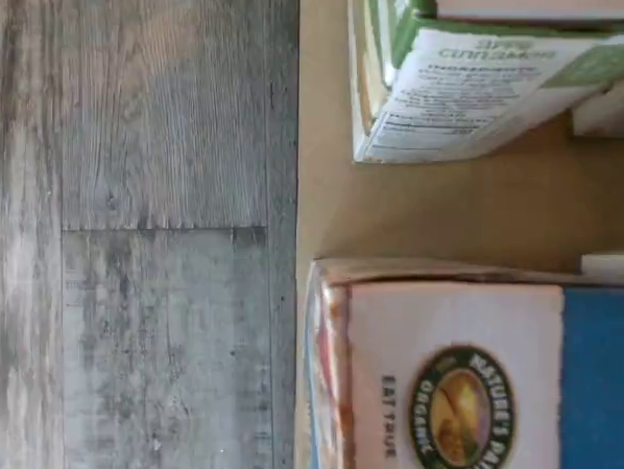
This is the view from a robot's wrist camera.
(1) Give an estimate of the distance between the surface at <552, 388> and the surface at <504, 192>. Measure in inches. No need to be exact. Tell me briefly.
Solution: They're about 8 inches apart.
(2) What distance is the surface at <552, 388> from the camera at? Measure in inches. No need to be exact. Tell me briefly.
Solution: Close to 5 inches.
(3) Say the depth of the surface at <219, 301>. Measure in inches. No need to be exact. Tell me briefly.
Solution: Somewhere near 16 inches.
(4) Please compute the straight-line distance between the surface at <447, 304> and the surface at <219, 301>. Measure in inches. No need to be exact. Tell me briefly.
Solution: My estimate is 12 inches.
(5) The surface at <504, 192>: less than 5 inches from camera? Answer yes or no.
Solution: No
